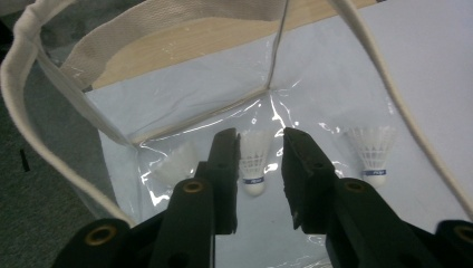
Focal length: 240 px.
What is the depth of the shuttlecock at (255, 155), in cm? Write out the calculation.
Real span ≈ 7.9 cm
Opposite edges: (254, 195), (256, 130)
Span in pixels = √((256 - 254)² + (195 - 130)²) = 65 px
Depth = focal length × real span / span in pixels = 240 × 7.9 / 65 = 29.2 cm
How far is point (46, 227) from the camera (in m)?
0.915
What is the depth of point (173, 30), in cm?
37.9
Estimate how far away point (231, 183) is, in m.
0.080
